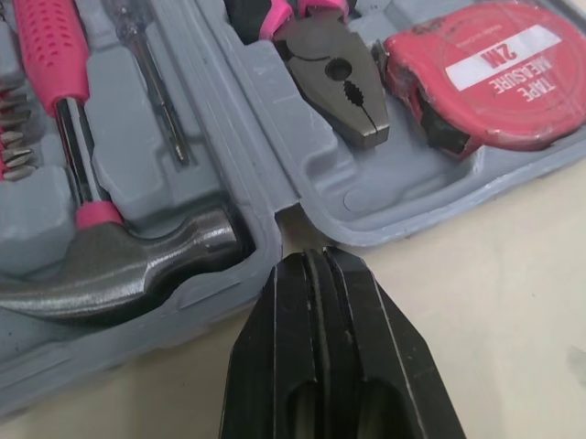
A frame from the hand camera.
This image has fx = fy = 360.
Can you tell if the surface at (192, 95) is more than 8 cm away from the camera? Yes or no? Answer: yes
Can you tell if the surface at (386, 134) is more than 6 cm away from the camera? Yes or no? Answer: yes
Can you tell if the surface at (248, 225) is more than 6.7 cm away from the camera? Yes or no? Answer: yes
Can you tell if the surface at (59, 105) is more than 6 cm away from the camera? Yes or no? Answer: yes
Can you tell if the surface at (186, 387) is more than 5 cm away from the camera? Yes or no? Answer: yes
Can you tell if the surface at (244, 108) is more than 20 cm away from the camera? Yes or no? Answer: no
